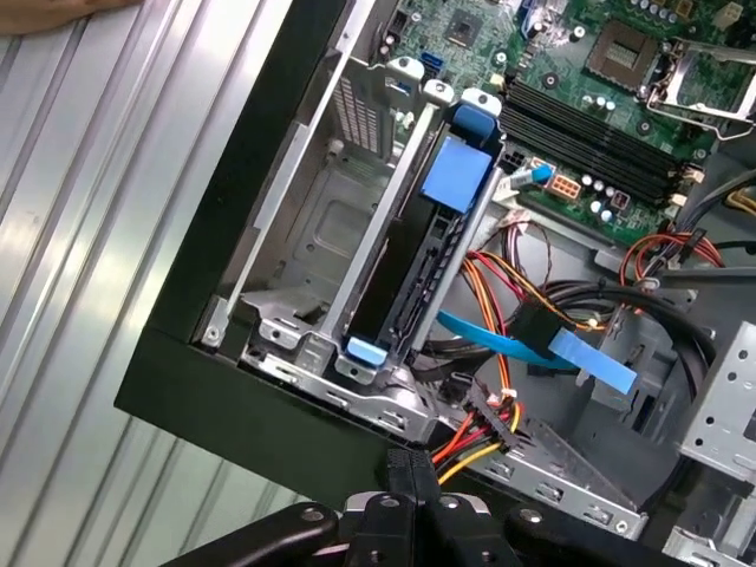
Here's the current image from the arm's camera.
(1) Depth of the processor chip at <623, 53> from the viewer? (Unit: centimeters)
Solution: 33 cm
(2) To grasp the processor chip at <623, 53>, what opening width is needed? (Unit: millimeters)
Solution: 42 mm
